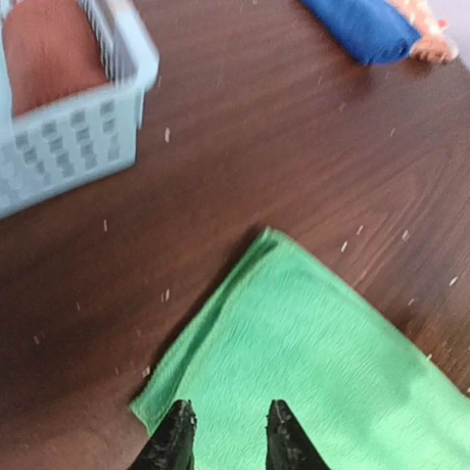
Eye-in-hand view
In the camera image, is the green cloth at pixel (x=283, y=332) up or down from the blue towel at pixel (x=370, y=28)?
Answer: Down.
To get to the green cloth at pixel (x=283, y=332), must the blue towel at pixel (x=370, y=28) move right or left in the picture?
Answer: Left.
